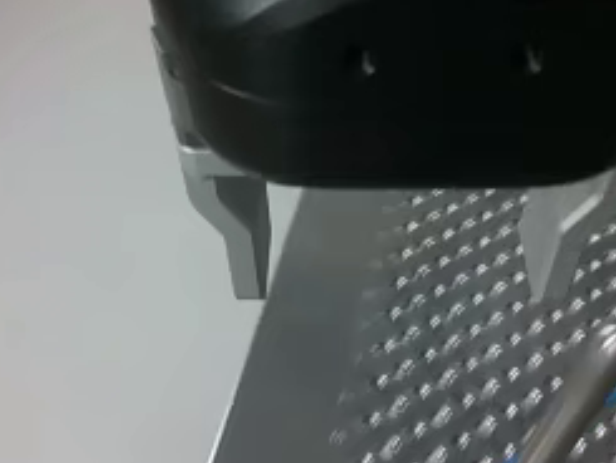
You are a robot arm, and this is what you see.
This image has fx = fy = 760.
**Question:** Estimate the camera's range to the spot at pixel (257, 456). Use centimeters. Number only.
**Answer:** 32.0

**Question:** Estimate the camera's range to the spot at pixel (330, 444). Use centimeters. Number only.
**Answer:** 32.6

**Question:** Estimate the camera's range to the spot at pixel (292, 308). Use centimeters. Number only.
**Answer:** 37.3

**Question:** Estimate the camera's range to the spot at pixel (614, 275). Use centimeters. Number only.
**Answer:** 40.0

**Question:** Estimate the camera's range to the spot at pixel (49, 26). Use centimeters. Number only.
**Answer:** 52.0

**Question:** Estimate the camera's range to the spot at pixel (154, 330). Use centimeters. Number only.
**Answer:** 36.2

